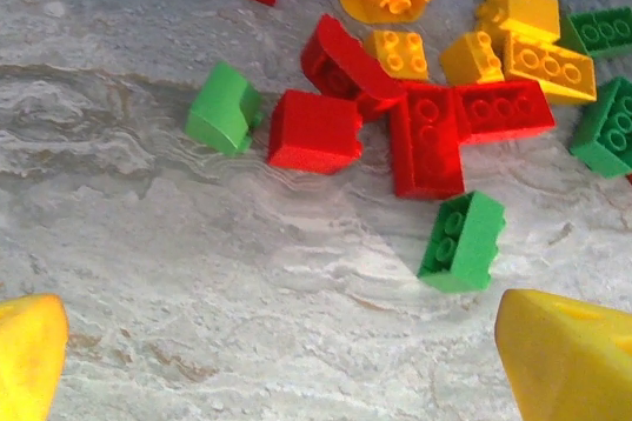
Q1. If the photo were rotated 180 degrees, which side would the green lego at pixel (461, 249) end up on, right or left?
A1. left

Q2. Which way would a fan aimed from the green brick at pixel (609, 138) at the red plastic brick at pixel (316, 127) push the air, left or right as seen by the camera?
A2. left

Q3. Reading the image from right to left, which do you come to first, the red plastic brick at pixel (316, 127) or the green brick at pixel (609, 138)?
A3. the green brick

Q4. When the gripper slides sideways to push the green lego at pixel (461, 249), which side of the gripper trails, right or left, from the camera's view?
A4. left

